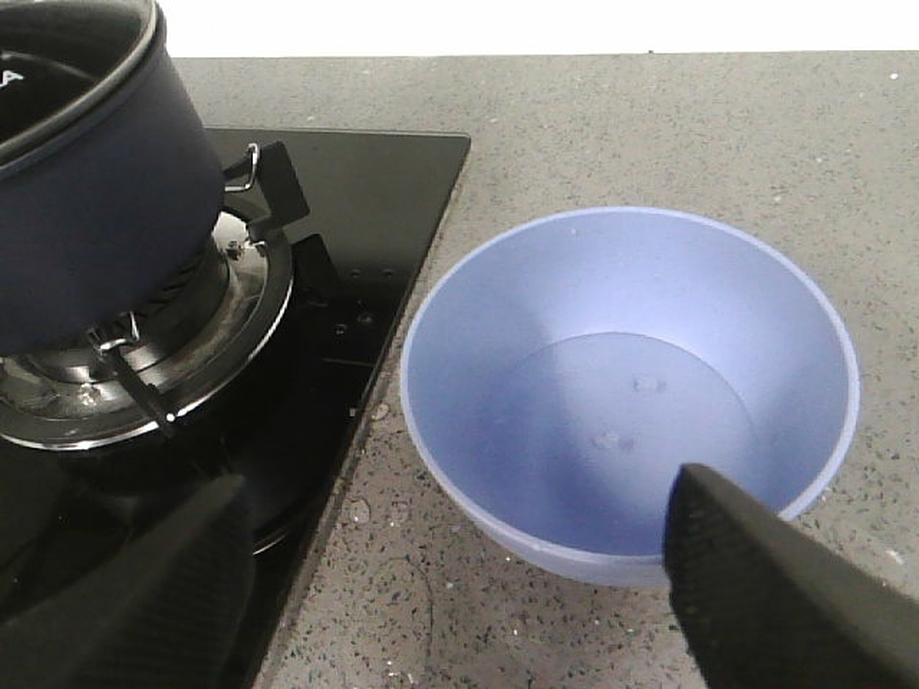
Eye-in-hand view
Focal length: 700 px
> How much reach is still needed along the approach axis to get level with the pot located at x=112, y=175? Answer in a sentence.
The along-axis distance from the fingertips to the pot located at x=112, y=175 works out to 171 mm.
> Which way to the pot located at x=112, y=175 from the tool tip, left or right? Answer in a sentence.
To center on the pot located at x=112, y=175, the arm must translate left.
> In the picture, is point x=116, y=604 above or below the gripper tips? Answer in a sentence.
Point x=116, y=604 appears below the gripper tips in the picture.
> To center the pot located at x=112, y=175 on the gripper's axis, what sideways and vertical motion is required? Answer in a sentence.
The sideways and vertical offset from the gripper's axis to the pot located at x=112, y=175 is 130 mm left and 32 mm up.
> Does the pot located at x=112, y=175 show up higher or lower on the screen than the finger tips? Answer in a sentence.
In the image, the pot located at x=112, y=175 appears higher than the finger tips.
